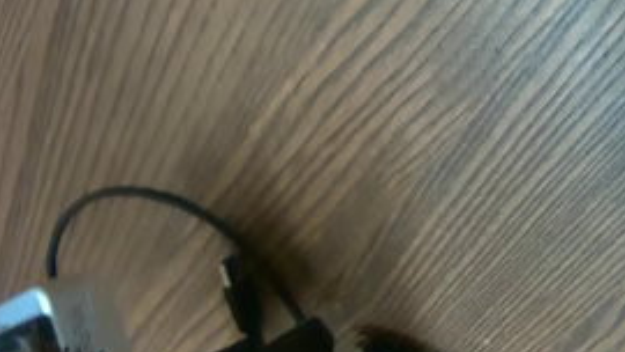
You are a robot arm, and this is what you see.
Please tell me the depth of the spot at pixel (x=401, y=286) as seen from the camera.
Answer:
34.3 centimeters.
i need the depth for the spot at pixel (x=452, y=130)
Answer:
29.7 centimeters.
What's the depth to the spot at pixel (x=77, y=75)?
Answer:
39.5 centimeters.
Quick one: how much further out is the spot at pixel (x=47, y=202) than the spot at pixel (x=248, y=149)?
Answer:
9.0 centimeters.
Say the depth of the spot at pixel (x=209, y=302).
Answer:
41.2 centimeters.
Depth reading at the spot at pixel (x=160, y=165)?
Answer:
39.0 centimeters.
